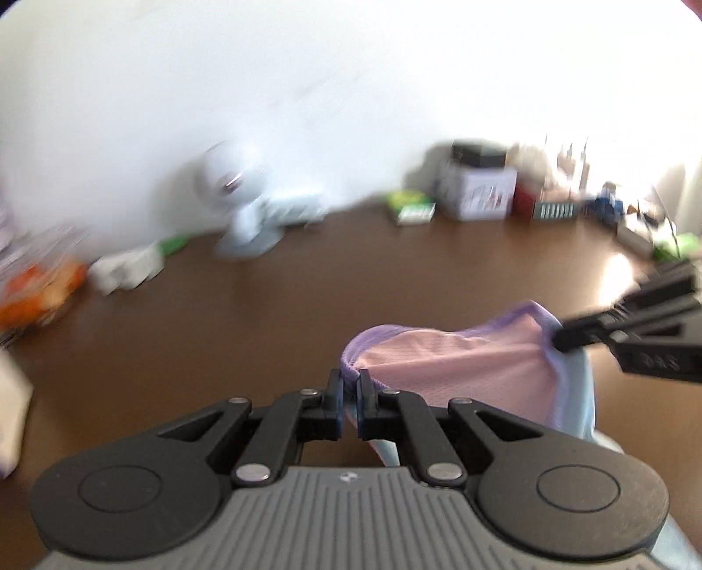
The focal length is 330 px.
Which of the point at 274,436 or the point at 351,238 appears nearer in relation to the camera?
the point at 274,436

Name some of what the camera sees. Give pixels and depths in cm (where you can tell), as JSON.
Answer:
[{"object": "garment", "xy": [460, 368]}, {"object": "wall", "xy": [306, 87], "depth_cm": 36.3}, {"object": "table", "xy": [263, 333], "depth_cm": 28.1}]

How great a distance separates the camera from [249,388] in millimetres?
232

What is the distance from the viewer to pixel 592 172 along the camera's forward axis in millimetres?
426

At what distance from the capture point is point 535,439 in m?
0.066

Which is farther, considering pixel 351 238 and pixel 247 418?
pixel 351 238

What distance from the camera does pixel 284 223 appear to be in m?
0.431

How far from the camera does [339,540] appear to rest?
0.142 ft

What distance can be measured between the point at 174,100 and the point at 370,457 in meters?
0.470

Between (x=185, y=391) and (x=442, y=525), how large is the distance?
239mm

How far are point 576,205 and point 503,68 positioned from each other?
24.1cm

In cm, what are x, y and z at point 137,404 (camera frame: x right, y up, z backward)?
(-17.7, -8.7, -21.5)

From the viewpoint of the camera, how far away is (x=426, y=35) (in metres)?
0.331

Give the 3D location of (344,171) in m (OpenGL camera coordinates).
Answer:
(-0.013, 0.180, -0.441)

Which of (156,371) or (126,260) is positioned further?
(126,260)

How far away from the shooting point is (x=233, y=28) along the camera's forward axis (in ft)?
0.960

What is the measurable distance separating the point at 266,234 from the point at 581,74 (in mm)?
593

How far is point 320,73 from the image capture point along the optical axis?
1.162 feet
